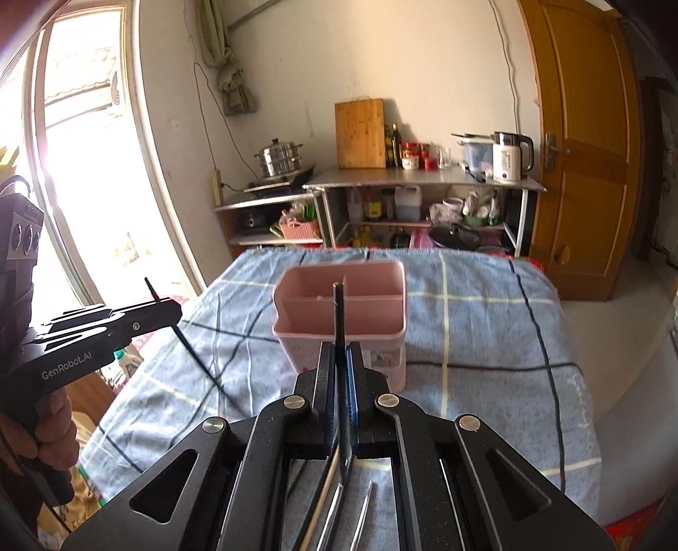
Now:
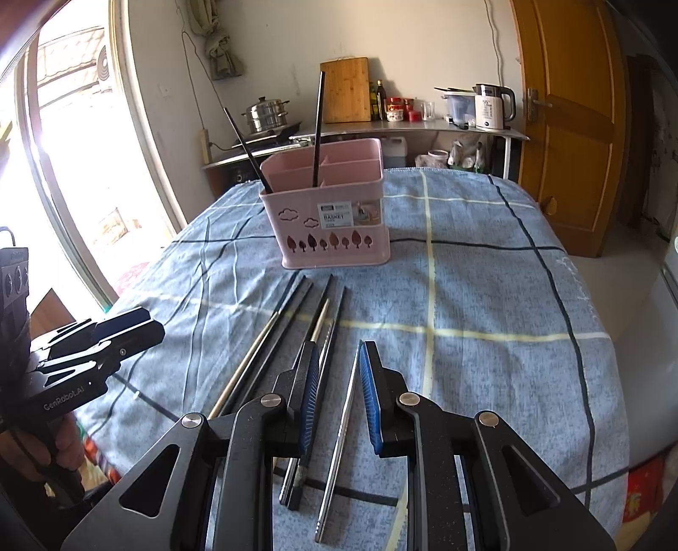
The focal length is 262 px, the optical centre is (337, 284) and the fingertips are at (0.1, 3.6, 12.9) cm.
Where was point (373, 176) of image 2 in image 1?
[396, 327]
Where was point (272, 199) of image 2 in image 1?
[287, 340]
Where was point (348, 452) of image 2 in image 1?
out of view
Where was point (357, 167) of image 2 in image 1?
[378, 306]
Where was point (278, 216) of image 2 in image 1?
[294, 351]
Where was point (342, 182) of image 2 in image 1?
[362, 333]
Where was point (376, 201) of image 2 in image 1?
[396, 350]
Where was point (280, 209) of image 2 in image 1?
[295, 346]
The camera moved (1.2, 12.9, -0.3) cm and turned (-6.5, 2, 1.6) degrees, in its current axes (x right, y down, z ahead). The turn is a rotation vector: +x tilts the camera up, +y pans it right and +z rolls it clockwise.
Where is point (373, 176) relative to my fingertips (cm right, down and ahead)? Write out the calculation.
In image 1: (396, 327)
Lens distortion: small
Without the rotation = (396, 327) rotated by (6.5, -2, -1.6) degrees = (387, 295)
Disparity in y = 295 - 176 = 119 px
Pixels from centre = 295 - 284 = 11 px
Depth = (focal length * move down - pixels from centre * move ahead) / disparity = (262 * 12.9 - 11 * (-0.3)) / 119 = (3379.8 - (-3.3)) / 119 = 3383.1 / 119 = 28.4 cm
Right of the camera: about 4.2 cm
Down from the camera: about -12.5 cm
From the fingertips = (right, down, depth) - fingertips = (4.2, -12.5, 28.4) - (0.1, 3.6, 12.9) = (4.1, -16.1, 15.5) cm
Would the fingertips close on that exact spot? no
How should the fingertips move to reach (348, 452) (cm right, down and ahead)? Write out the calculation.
In image 1: out of view, so can't triangulate
Estimated depth: about 16.5 cm
Right of the camera: about 0.8 cm
Down from the camera: about 12.5 cm
From the fingertips = (right, down, depth) - fingertips = (0.8, 12.5, 16.5) - (0.1, 3.6, 12.9) = (0.7, 8.9, 3.6) cm
Would the fingertips close on that exact spot? no
